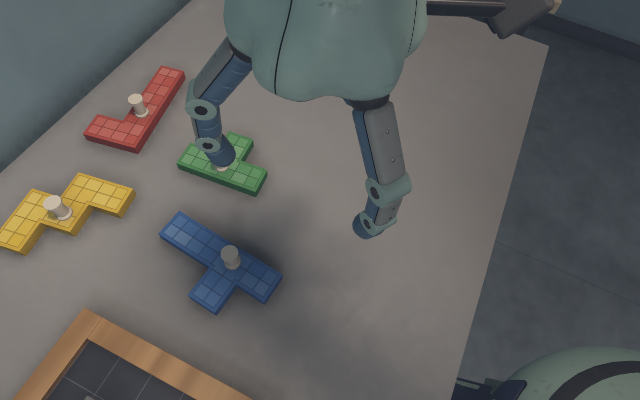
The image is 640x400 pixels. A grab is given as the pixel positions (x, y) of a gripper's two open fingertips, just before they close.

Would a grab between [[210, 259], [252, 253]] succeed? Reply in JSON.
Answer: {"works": true}

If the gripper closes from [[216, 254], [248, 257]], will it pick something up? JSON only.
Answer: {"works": true}

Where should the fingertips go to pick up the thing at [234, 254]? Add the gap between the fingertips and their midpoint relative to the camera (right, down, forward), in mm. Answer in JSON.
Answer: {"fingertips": [[214, 265], [248, 253]], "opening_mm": 41, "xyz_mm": [-105, 71, 465]}

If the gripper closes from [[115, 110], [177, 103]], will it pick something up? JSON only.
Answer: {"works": true}

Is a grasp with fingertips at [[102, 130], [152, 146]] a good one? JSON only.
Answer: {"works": false, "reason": "finger_hits_object"}

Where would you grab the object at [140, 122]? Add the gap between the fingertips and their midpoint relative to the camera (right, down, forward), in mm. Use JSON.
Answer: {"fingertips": [[122, 102], [165, 119]], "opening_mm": 74, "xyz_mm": [-260, -130, 574]}

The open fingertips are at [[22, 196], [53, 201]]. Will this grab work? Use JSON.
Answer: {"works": false, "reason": "misses"}

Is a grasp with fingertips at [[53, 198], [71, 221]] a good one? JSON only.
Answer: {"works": true}

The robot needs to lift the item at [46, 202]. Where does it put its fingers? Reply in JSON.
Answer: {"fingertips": [[46, 222], [76, 199]]}

